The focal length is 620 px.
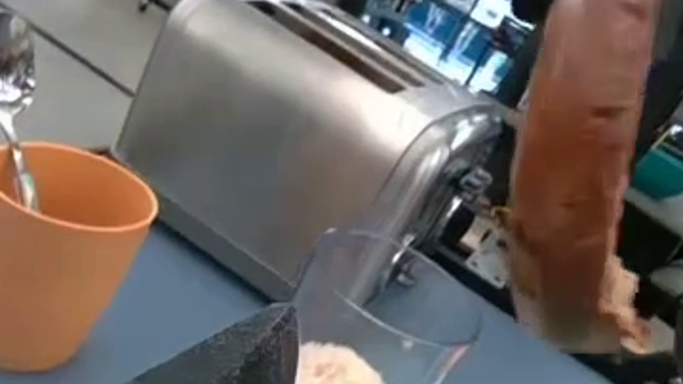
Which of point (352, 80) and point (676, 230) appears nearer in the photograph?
point (352, 80)

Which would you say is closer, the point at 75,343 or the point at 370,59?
the point at 75,343

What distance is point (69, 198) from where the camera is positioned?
1.218ft

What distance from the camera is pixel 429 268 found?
32.1 centimetres

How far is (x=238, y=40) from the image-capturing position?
47.9 cm

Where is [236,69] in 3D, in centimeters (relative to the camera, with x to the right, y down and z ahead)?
(-7.5, -8.9, 47.5)

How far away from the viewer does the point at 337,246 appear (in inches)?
11.53

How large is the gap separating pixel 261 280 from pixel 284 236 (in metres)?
0.044

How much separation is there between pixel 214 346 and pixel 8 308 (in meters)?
0.284

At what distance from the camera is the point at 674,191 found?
3.431ft

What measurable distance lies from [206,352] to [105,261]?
26.0cm

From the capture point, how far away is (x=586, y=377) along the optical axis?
0.641 metres

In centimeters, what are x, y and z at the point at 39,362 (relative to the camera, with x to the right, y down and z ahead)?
(-16.1, 9.2, 34.9)

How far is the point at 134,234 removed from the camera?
32.8cm

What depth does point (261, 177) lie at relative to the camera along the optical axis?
48.3 cm

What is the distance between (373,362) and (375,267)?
7.4cm

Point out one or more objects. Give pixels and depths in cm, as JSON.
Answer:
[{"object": "spoon", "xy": [0, 69], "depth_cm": 33.0}, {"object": "orange cup", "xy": [46, 253], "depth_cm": 31.8}]
